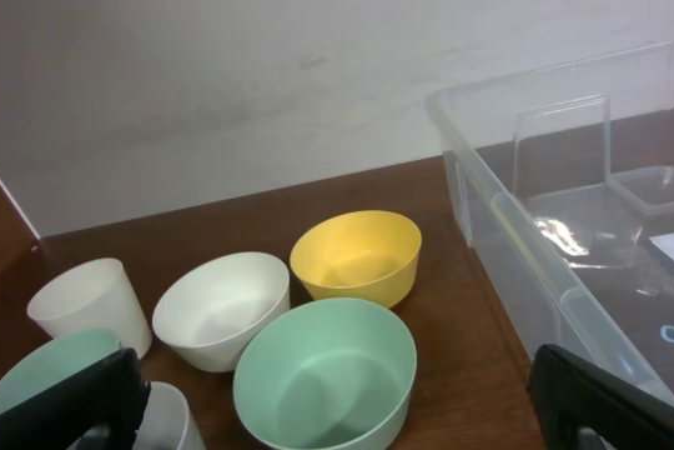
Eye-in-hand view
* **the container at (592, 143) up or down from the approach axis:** down
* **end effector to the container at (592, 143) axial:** 35.8 centimetres
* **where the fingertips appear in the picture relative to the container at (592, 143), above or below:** below
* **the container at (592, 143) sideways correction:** right 26.9 centimetres
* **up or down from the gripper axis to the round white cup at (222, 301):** down
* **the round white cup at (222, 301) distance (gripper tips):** 32.1 centimetres
